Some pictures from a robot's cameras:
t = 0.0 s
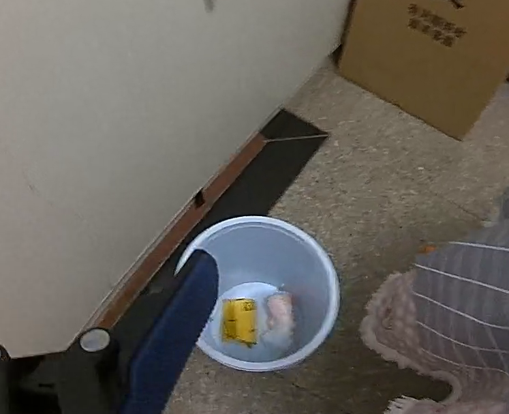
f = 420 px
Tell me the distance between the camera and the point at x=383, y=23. 962 millimetres
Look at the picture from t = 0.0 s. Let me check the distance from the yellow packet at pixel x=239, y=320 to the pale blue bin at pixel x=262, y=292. 83 millimetres
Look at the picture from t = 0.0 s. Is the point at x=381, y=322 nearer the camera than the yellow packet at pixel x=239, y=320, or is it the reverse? the point at x=381, y=322
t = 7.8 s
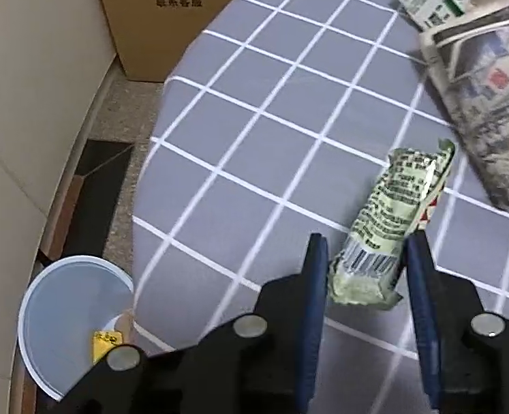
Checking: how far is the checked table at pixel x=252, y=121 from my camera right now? 198 millimetres
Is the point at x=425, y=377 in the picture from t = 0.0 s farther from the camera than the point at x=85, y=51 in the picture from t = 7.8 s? no
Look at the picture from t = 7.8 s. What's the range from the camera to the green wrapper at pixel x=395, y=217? 128 millimetres
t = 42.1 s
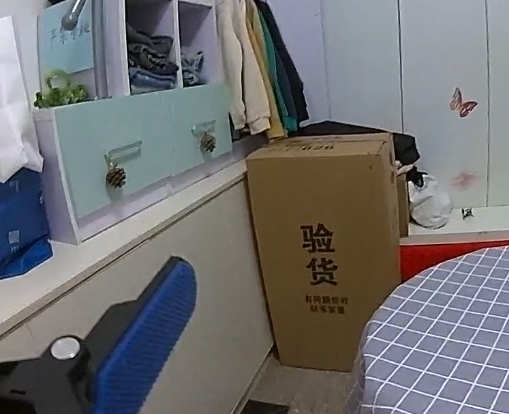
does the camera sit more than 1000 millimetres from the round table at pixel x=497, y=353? no
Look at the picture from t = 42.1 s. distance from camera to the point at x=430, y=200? 1606 millimetres
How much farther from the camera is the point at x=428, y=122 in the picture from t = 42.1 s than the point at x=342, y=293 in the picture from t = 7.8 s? 1596 millimetres
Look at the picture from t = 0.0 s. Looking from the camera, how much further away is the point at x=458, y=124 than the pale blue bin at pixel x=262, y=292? 195 millimetres
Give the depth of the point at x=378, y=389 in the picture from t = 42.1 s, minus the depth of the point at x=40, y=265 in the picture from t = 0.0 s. -104 millimetres
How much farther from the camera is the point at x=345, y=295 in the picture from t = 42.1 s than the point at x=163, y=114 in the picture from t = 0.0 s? 723 millimetres
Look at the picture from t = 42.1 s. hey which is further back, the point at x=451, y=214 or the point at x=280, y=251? the point at x=451, y=214
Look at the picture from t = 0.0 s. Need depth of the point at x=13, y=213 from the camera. 464 millimetres
